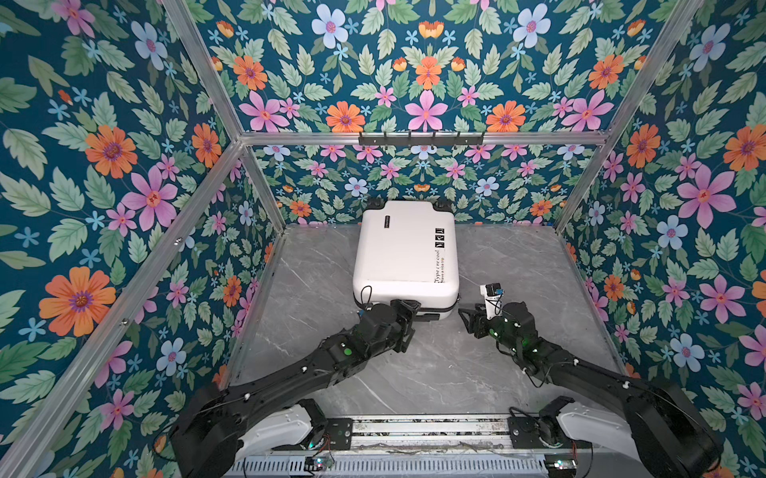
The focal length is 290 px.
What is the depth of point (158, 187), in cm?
67.3
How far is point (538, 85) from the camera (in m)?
0.834
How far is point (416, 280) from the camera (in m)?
0.806
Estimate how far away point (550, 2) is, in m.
0.689
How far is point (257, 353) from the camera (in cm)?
89.7
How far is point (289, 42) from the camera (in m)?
0.752
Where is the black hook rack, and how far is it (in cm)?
(384, 140), 93.3 cm
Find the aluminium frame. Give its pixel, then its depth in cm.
(131, 291), 57.4 cm
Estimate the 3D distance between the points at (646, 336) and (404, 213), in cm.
79.3
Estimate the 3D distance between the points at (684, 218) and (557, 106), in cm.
45.4
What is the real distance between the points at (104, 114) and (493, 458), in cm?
111.3
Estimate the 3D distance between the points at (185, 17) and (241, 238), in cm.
59.4
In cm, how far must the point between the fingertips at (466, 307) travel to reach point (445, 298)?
8.7
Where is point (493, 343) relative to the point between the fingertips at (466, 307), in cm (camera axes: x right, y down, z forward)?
9.4, 11.9, 4.5
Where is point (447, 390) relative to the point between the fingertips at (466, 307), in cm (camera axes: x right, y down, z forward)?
-6.3, 22.8, -3.8
